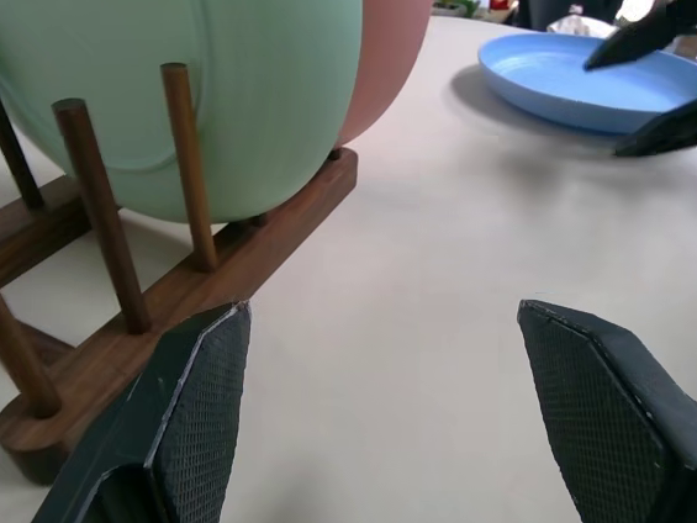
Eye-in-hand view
Input: Based on this photo, what's the distance between the surface at x=396, y=480 and the surface at x=327, y=83?
[A] 5.0 centimetres
[B] 8.0 centimetres
[C] 12.5 centimetres
Output: [C]
Input: please estimate depth for the surface at x=396, y=480
[A] 27.5 centimetres
[B] 14.6 centimetres
Output: [B]
Input: How far apart, point to point, are the rack at x=231, y=268 and the surface at x=160, y=485?
[A] 14.1 centimetres
[B] 46.5 centimetres
[C] 25.6 centimetres
Output: [A]
Input: Who's farther from the camera here, the rack at x=231, y=268 or the surface at x=185, y=380?
[A] the surface at x=185, y=380
[B] the rack at x=231, y=268
Output: [B]
Input: I want to know how far the surface at x=38, y=199 is from the surface at x=185, y=380.
[A] 20.1 centimetres
[B] 9.5 centimetres
Output: [A]
Input: Which object has the greater depth, the surface at x=38, y=199 or the surface at x=480, y=115?
[A] the surface at x=38, y=199
[B] the surface at x=480, y=115
Output: [B]
